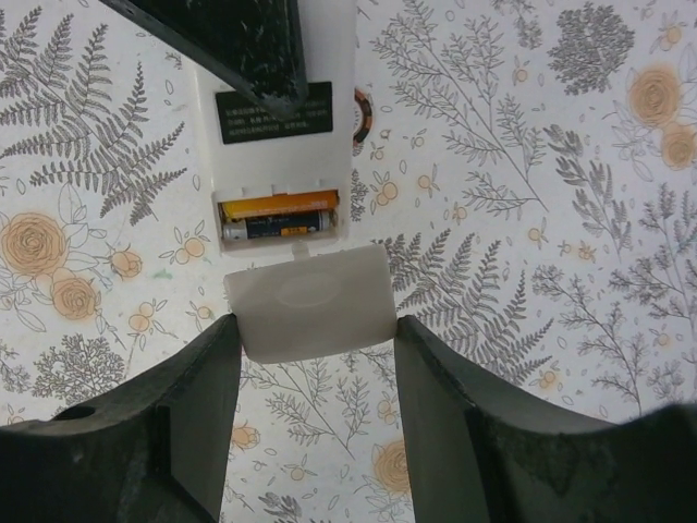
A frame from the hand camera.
<question>What's the distance to the surface at column 220, row 247 from the camera position? A rough figure will do. Tell me briefly.</question>
<answer>173 mm.</answer>
<question>How far is the surface at column 35, row 26 from me, looking through this camera? A rough figure will do. Answer in a sentence.</question>
<answer>It's 266 mm away.</answer>
<question>In terms of depth, which comes first from the camera: the surface at column 684, row 67 or the surface at column 411, row 458? Answer in a sentence.</question>
<answer>I'd say the surface at column 411, row 458.</answer>
